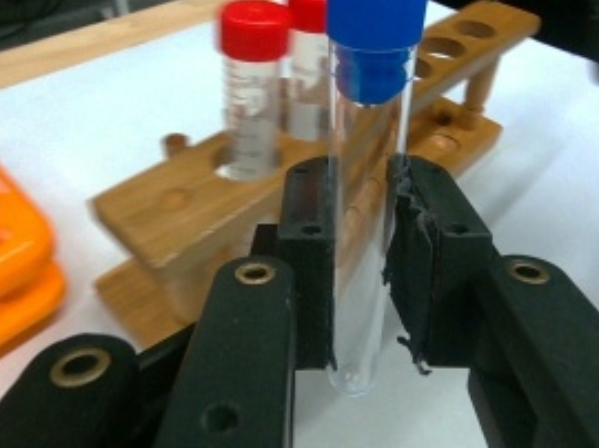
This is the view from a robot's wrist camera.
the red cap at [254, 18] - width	1.8 cm.
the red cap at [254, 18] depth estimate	12.7 cm.
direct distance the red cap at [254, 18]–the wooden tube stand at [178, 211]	5.7 cm.
